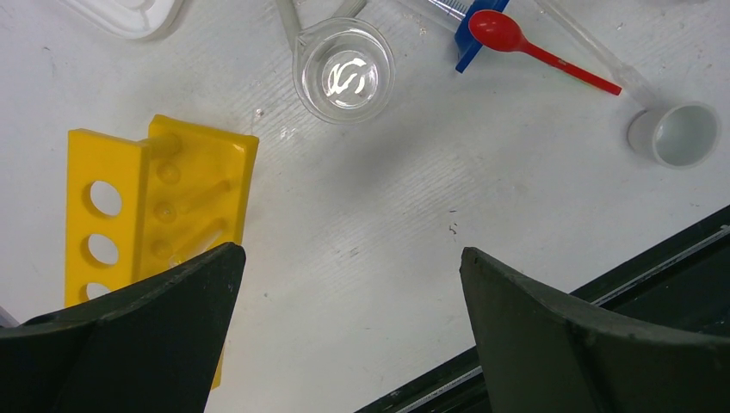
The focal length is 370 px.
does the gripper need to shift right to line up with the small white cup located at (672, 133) yes
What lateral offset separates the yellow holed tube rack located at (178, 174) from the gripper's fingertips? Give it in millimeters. left 134 mm
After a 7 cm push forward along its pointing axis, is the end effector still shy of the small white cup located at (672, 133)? yes
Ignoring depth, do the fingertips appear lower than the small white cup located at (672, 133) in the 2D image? yes
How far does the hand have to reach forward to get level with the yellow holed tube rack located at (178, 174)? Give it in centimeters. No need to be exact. 11 cm
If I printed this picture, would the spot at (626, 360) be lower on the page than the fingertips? yes
